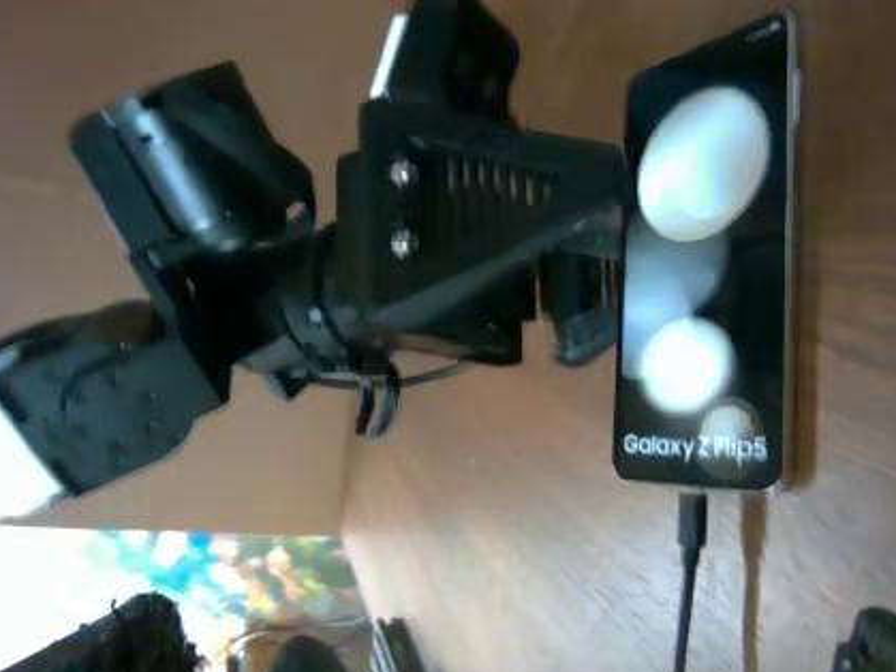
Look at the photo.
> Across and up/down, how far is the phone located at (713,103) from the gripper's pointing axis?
right: 0.071 meters, up: 0.059 meters
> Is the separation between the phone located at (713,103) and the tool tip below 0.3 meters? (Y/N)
Y
